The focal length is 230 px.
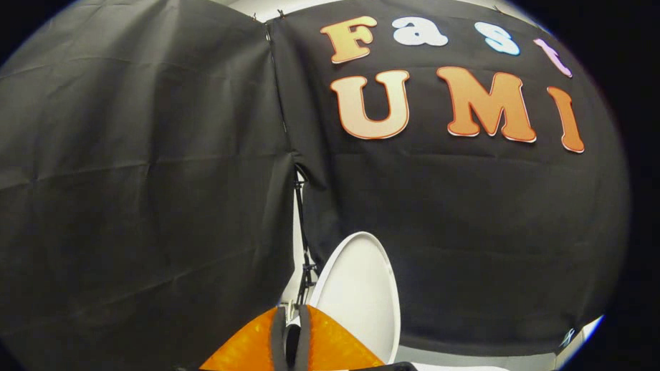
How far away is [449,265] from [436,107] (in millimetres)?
702

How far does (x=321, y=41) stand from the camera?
92.9 centimetres

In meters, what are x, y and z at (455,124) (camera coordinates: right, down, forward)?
(0.470, -0.265, 0.732)

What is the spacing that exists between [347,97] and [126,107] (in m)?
0.850

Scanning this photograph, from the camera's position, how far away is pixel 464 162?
29.02 inches

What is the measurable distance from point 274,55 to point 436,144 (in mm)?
927

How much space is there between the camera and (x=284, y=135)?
1.102 m

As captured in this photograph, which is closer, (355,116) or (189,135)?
(189,135)

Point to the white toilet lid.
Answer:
(360, 300)

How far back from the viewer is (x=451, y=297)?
2.598ft

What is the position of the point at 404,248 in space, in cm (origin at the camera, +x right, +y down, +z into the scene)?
(32.3, 29.1, 90.7)

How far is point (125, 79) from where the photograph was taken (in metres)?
0.425

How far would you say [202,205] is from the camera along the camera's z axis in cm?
72.0

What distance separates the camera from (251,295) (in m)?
0.907

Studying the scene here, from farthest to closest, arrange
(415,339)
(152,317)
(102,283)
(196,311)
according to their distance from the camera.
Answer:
(415,339)
(196,311)
(152,317)
(102,283)

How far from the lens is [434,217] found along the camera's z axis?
0.825 meters

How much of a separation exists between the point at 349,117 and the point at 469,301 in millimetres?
1059

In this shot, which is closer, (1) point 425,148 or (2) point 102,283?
(2) point 102,283
